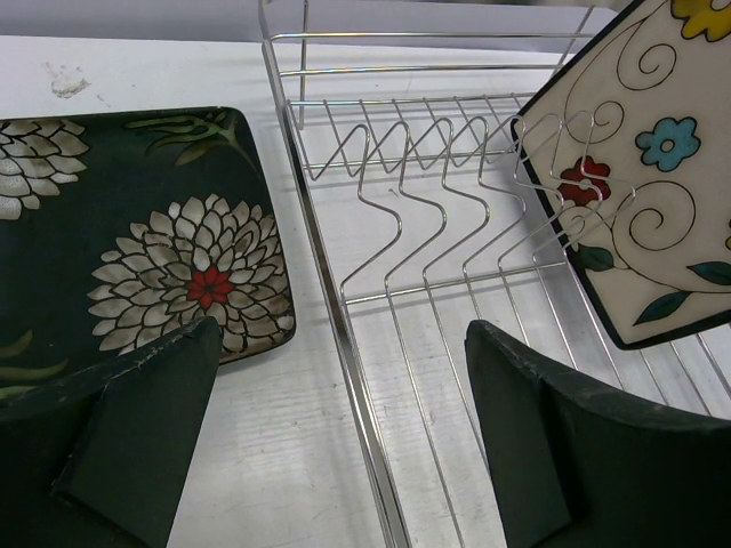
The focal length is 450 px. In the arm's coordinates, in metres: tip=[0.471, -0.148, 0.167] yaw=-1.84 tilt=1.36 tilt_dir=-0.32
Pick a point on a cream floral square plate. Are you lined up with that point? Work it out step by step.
Cream floral square plate: pixel (633, 183)
Where the gripper would land if it went straight down: (293, 412)
Offset right in the picture: about 0.215 m
Offset up in the picture: about 0.148 m
Picture right, in the arm's axes = (cos(yaw), sin(yaw)) = (cos(-1.84), sin(-1.84)) = (-0.266, -0.964)
Picture up, in the arm's axes = (-sin(yaw), cos(yaw)) = (0.964, -0.266)
Move = offset right * picture right + offset up * picture up = 0.215 * (-0.266, -0.964) + 0.148 * (0.964, -0.266) = (0.085, -0.247) m
New position = tip + move = (0.471, -0.148) + (0.085, -0.247) = (0.556, -0.395) m
Length of the move = sqrt(0.085^2 + (-0.247)^2) = 0.261 m
Lined up (within 0.02 m)? 0.261 >= 0.02, so no
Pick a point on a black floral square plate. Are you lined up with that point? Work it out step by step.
Black floral square plate: pixel (138, 225)
Where the gripper would land if it went straight down: (293, 412)
Offset right in the picture: about -0.114 m
Offset up in the picture: about 0.116 m
Picture right, in the arm's axes = (cos(yaw), sin(yaw)) = (cos(-1.84), sin(-1.84)) = (-0.266, -0.964)
Picture up, in the arm's axes = (-sin(yaw), cos(yaw)) = (0.964, -0.266)
Move = offset right * picture right + offset up * picture up = -0.114 * (-0.266, -0.964) + 0.116 * (0.964, -0.266) = (0.142, 0.079) m
New position = tip + move = (0.471, -0.148) + (0.142, 0.079) = (0.613, -0.069) m
Length of the move = sqrt(0.142^2 + 0.079^2) = 0.162 m
Lined up (within 0.02 m)? 0.162 >= 0.02, so no
